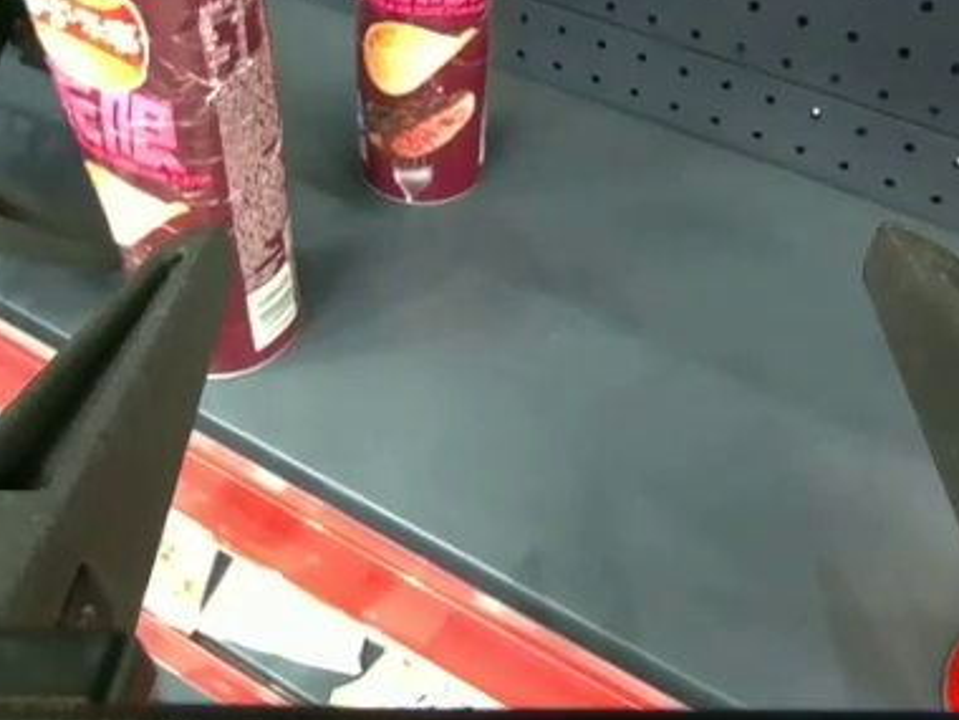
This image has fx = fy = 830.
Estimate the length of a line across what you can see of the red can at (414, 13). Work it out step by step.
Actual span ~ 5.5 cm
Opposite edges: (359, 13), (488, 13)
Apparent span = 488 - 359 = 129 px
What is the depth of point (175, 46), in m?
0.227
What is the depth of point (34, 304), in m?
0.367
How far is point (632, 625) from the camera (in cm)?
28.5
